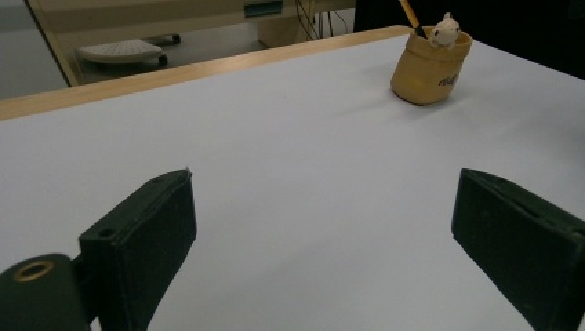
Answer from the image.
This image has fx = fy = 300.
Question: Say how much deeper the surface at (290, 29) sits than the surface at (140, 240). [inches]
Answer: 67.5

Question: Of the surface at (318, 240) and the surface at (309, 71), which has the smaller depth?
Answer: surface at (318, 240)

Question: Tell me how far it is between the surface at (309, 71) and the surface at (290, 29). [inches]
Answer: 59.0

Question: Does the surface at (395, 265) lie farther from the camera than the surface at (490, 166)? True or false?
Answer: False

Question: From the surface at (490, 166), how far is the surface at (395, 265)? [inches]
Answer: 6.6

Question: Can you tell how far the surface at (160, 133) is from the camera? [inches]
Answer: 12.4

